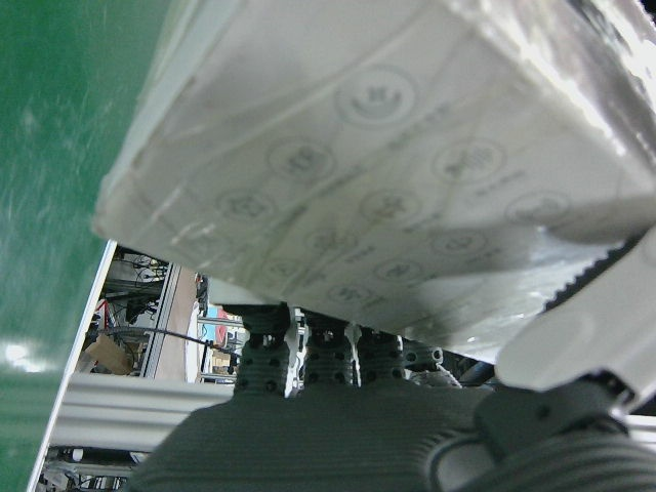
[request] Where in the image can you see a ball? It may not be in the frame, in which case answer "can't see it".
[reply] can't see it
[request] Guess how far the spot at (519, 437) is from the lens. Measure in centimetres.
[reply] Approx. 6.5cm
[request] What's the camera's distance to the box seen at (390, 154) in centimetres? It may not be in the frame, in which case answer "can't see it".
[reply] Approx. 7.1cm
